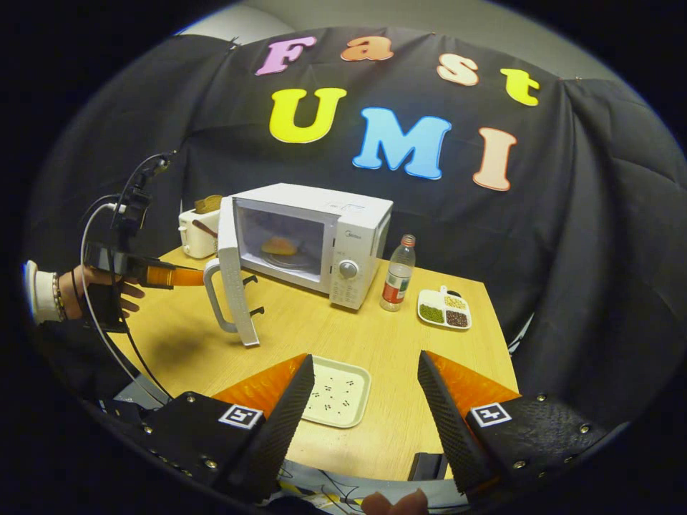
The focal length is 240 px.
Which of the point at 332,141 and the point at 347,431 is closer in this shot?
the point at 347,431

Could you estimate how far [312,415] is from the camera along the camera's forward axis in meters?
0.29

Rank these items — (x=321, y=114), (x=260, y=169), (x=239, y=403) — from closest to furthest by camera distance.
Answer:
(x=239, y=403), (x=321, y=114), (x=260, y=169)

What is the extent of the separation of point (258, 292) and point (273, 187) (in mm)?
389

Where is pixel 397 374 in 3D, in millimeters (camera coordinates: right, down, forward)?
(105, 269, 399)

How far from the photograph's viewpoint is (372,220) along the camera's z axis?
485 mm

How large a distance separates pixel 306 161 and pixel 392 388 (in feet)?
2.86

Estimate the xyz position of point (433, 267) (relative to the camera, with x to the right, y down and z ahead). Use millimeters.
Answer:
(346, 45, 837)

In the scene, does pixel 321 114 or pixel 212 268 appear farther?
pixel 321 114

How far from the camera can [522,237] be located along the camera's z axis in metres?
0.69

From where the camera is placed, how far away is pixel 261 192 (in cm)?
64.1

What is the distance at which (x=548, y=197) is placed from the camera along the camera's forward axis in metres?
0.59

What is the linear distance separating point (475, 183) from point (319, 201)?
0.56m

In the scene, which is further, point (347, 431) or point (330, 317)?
point (330, 317)

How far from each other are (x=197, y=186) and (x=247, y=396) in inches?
48.00

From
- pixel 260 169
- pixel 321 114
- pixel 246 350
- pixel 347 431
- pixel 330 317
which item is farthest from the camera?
pixel 260 169

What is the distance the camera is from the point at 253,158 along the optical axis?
0.86 m

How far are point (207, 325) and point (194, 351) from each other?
0.300 feet

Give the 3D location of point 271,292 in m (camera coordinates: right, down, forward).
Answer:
(-0.203, 0.109, 0.614)

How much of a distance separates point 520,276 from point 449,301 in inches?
17.09

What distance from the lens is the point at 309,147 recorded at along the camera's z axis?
792mm

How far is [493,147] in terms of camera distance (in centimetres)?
61.0

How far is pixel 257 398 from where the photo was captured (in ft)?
0.27
